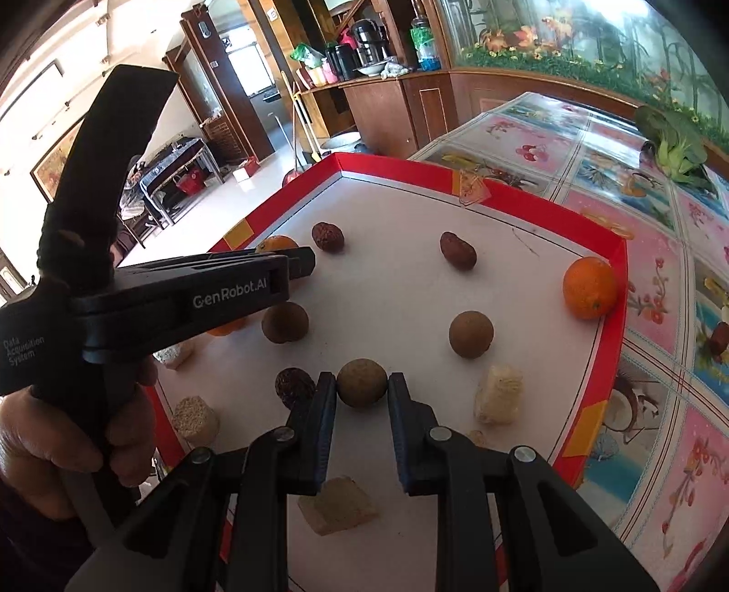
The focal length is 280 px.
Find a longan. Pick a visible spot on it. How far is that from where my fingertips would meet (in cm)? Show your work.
Where the fingertips would meet: at (363, 385), depth ≈ 12.9 cm
Longan: at (362, 383), depth ≈ 11.6 cm
Ahead = object depth − fingertip depth = 11.6 − 12.9 = -1.3 cm
Right of the fingertips ≈ 0.0 cm
Down from the fingertips ≈ -0.5 cm
Distance = √(ahead² + right² + down²) = √((-1.3)² + 0.0² + (-0.5)²) = 1.4 cm
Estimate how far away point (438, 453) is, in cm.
7.1
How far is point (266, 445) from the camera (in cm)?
7.2
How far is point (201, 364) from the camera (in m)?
0.170
